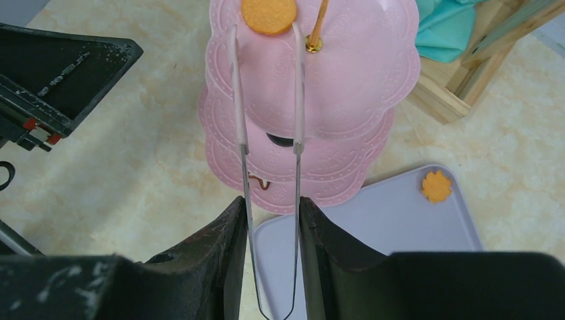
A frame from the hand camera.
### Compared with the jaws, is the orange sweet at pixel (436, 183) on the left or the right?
Right

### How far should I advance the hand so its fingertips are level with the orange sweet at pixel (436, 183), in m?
0.155 m

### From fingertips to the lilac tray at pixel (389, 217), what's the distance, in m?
0.308 m

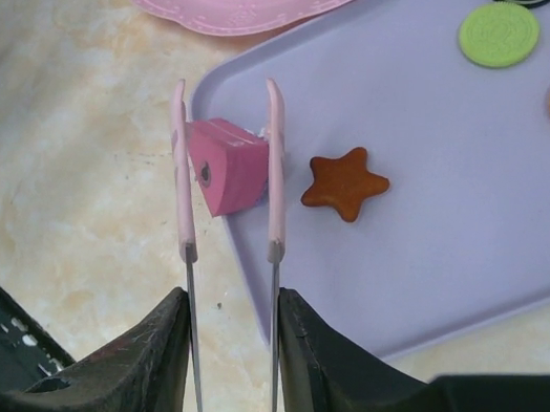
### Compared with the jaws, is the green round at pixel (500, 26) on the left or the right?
Right

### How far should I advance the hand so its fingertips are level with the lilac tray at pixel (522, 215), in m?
0.087 m

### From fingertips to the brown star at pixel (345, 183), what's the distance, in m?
0.143 m

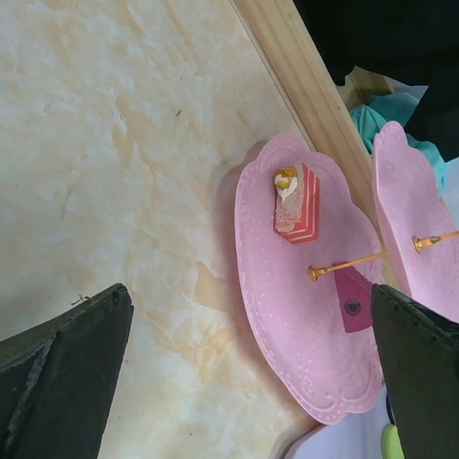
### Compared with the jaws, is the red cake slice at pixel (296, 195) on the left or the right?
Right

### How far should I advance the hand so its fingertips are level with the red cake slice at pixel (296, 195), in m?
0.169 m

